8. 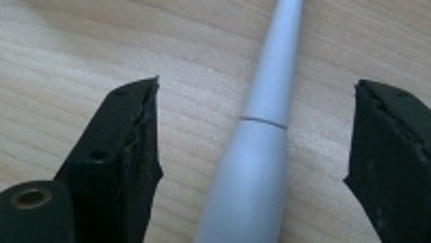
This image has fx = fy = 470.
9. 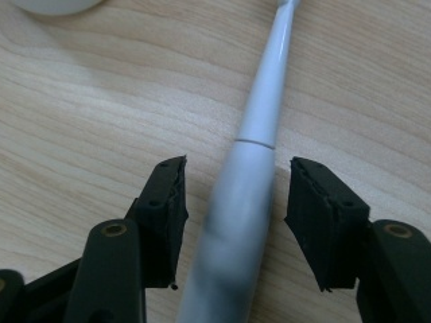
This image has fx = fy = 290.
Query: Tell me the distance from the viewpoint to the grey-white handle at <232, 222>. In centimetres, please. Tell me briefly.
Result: Estimated at 9.9 cm.
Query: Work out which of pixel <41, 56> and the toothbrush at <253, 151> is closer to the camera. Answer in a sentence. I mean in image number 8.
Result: The toothbrush at <253, 151> is in front.
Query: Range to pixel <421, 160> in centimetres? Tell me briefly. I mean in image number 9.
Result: 11.7 cm from the camera.
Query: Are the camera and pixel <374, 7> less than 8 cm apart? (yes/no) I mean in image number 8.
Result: no
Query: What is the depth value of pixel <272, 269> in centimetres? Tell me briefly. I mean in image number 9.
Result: Depth: 11.6 cm.
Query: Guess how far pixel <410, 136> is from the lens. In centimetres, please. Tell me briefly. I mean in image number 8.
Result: Around 8.0 cm.
